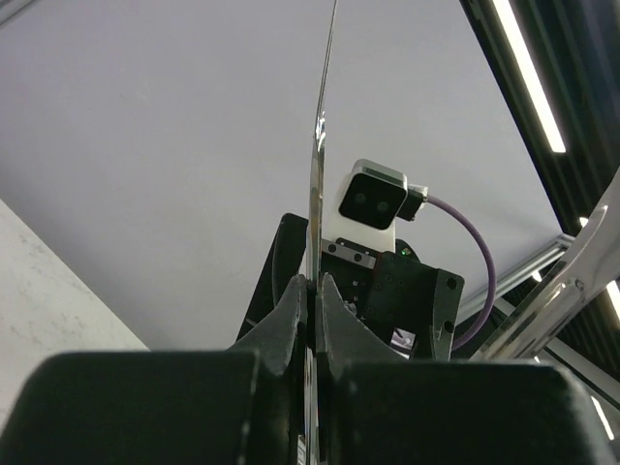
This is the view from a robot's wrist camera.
Query: Give me the direct distance from the surface at x=464, y=206 to the surface at x=501, y=180. Measure in cm. Format: JSON
Result: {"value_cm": 9.9}
Query: How far away from the viewer does the surface at x=464, y=206 sit (cm)? Format: JSON
Result: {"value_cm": 83.9}
Query: i need the depth for the surface at x=501, y=180
Measure in cm. Format: JSON
Result: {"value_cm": 83.4}
Query: Checking: how far is the surface at x=224, y=164 from my camera right now (cm)? Format: JSON
Result: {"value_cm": 76.1}
Query: distance from the surface at x=369, y=95 to the surface at x=99, y=148 (cm)? Format: JSON
Result: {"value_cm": 52.9}
